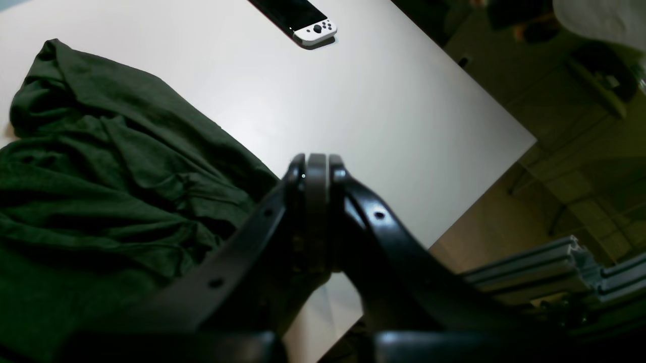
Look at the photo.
Camera distance of the spot at (550, 172) (metres)? Digits only.
=> 1.34
What is the distance between the camera and the spot at (84, 64) (metres)? Digits only.
=> 0.29
The spot at (559, 188) from the spot at (550, 172), distance (metres)? Digits only.
=> 0.09
Relative to the camera, is the spot at (315, 347) farther off than the spot at (239, 41)? (yes/no)
=> No
The spot at (559, 188) and the spot at (319, 326): which of them is farther from the lens?
=> spot at (559, 188)
How far from the spot at (239, 41) is the spot at (315, 347) (metres)? Digits only.
=> 0.44
